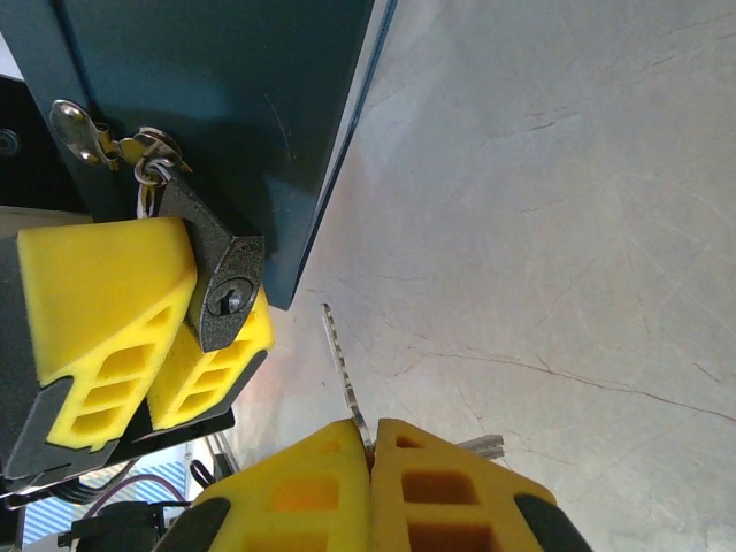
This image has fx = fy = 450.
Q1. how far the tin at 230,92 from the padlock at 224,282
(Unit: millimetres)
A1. 38

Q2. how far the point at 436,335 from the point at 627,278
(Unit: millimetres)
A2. 86

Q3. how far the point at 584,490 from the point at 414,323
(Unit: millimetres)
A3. 95

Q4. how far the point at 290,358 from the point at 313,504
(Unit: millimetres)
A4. 273

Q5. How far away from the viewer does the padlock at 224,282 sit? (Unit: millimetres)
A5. 93

